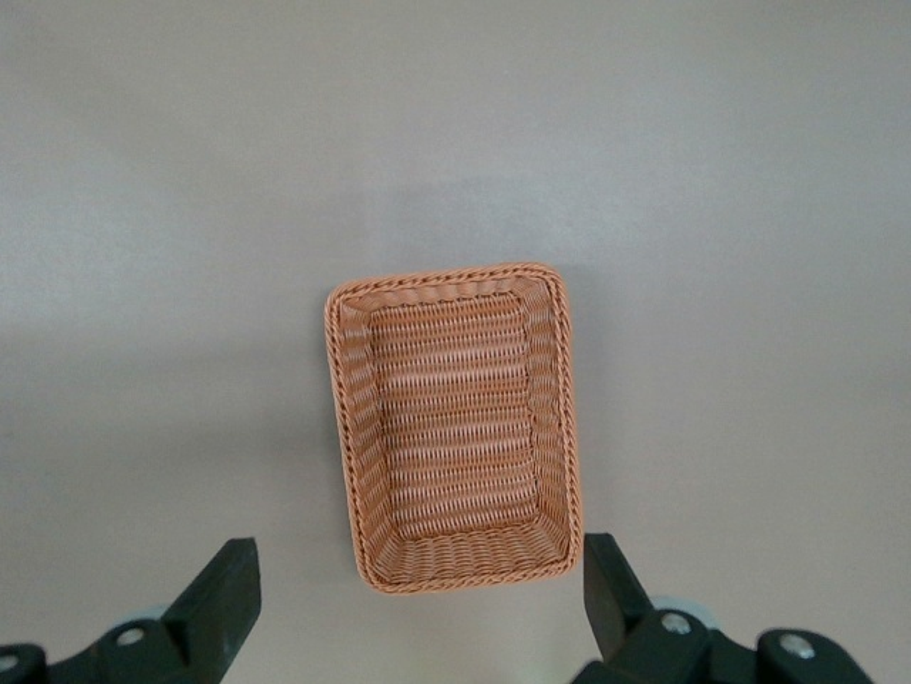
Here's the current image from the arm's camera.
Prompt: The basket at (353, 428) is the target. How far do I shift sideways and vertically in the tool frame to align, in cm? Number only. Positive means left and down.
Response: (+9.6, +7.7)

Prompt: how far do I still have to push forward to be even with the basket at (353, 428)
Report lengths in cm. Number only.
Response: 41.4

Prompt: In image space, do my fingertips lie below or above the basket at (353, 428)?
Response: below

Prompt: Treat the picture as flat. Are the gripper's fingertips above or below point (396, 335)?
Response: below

